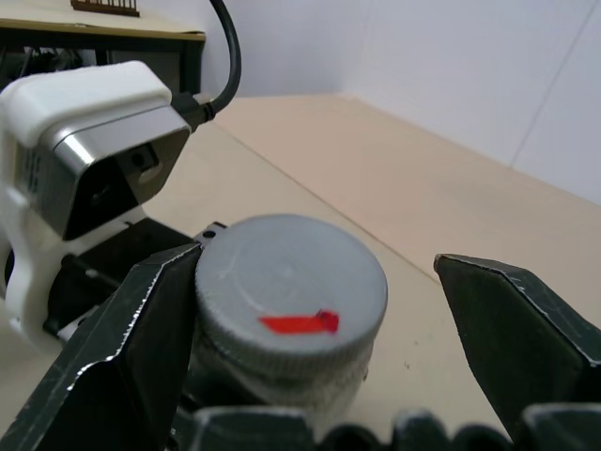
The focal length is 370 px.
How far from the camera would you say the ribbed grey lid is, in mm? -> 89 mm
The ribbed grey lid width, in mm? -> 42 mm
